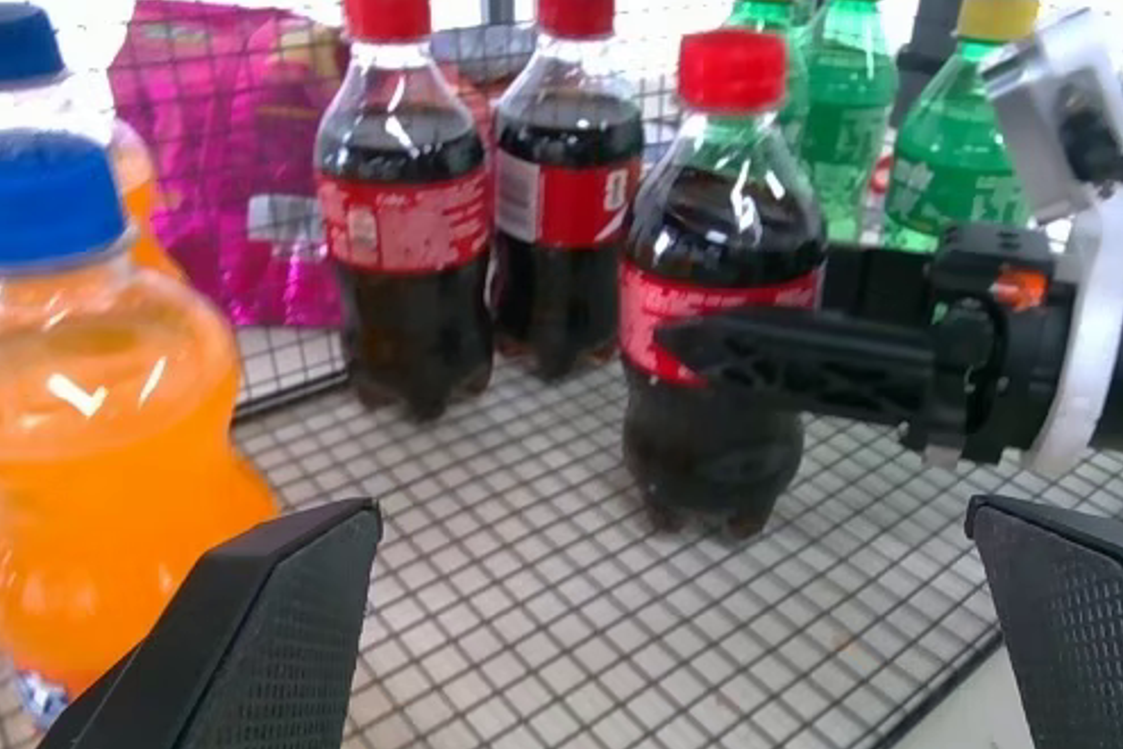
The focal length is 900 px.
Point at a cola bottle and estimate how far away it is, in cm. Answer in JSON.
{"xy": [727, 216], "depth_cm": 25.1}
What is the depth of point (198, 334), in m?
0.170
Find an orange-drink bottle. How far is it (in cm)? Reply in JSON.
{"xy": [73, 386], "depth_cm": 15.5}
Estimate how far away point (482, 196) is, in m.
0.320
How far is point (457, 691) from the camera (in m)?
0.257
